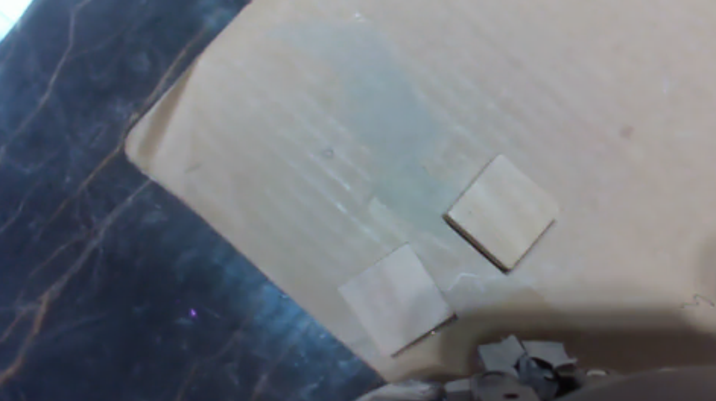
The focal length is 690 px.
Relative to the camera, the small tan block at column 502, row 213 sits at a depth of 24 centimeters.
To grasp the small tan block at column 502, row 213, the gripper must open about 3 centimeters.
